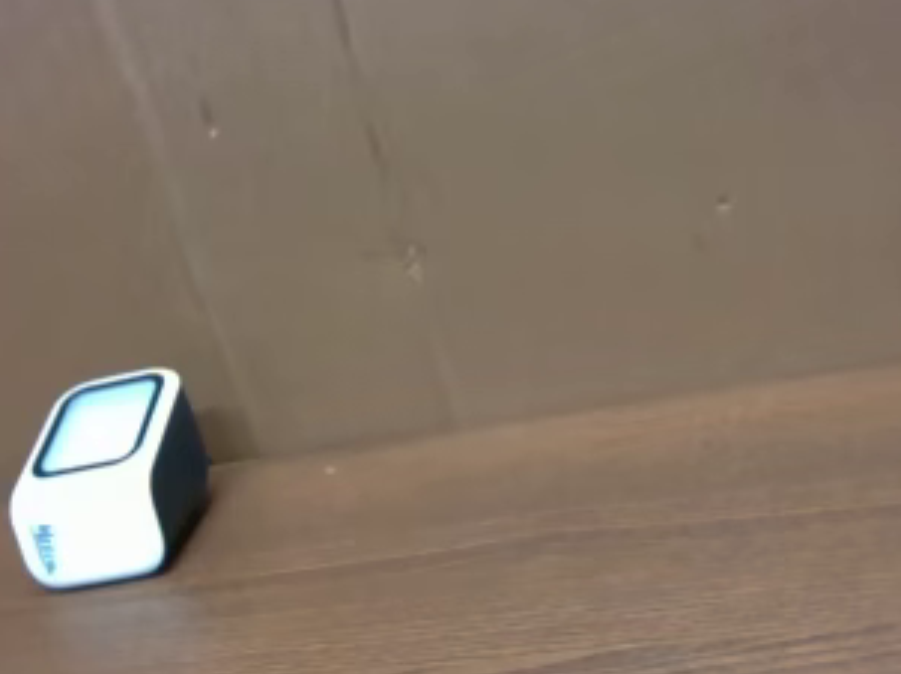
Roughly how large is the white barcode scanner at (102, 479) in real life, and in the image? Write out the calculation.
Physical span ≈ 11.6 cm
Edges: (13, 496), (207, 461)
Span in the image = √((207 - 13)² + (496 - 461)²) = 197 px
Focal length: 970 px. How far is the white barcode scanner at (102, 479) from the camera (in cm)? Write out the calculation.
Depth = focal length · physical span / span in the image = 970 · 11.6 / 197 = 57.1 cm
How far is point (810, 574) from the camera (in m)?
0.425
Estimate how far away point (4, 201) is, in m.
0.642
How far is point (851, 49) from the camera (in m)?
0.516
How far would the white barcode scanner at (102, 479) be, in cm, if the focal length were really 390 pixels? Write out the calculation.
Depth = focal length · physical span / span in the image = 390 · 11.6 / 197 = 23.0 cm
